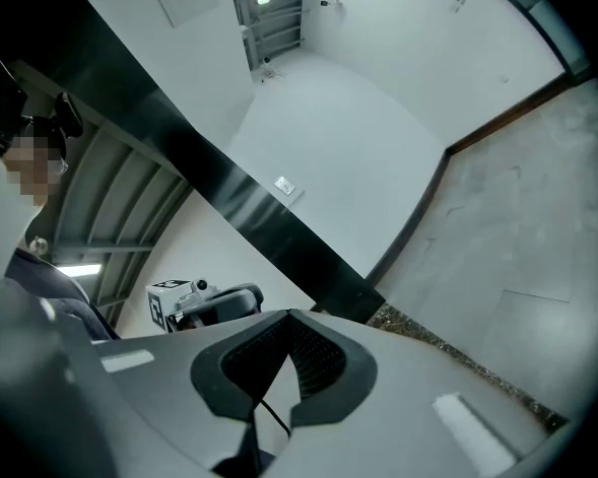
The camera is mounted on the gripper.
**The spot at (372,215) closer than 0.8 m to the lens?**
no

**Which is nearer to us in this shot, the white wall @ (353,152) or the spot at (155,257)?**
I'd say the white wall @ (353,152).

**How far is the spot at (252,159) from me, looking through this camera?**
Around 1578 mm.

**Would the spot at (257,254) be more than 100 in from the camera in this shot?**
no

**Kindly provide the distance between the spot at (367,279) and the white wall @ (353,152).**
Estimated: 1498 mm.

